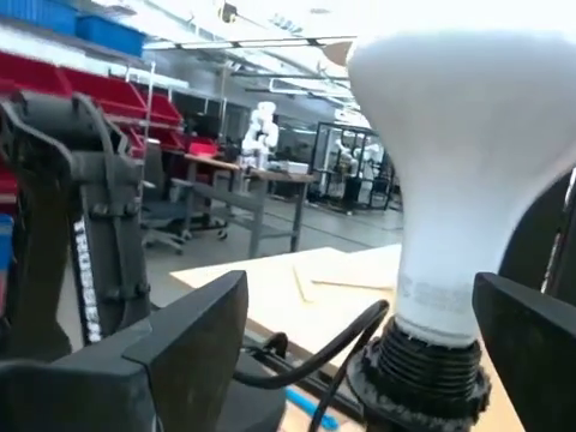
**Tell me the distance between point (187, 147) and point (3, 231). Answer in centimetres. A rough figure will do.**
213 centimetres.

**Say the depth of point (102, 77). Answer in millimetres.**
3182 millimetres.

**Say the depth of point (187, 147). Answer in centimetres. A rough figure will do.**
417 centimetres.

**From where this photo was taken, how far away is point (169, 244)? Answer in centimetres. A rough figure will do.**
378 centimetres.

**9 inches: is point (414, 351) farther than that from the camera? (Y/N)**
N.

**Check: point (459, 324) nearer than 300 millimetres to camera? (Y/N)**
Y.

